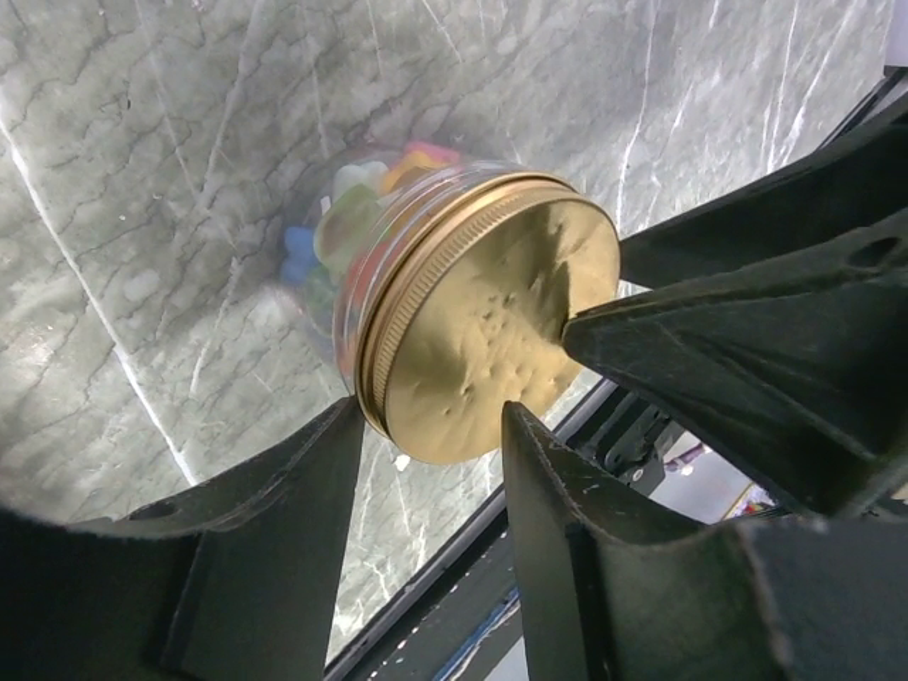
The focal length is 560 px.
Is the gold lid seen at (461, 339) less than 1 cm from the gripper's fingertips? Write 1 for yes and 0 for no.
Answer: 0
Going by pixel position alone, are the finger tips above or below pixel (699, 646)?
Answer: The finger tips appear above pixel (699, 646) in the shot.
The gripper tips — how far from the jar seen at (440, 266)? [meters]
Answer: Looks like 0.045 m.
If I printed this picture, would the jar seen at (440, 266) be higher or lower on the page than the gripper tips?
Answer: In the picture, the jar seen at (440, 266) appears higher than the gripper tips.
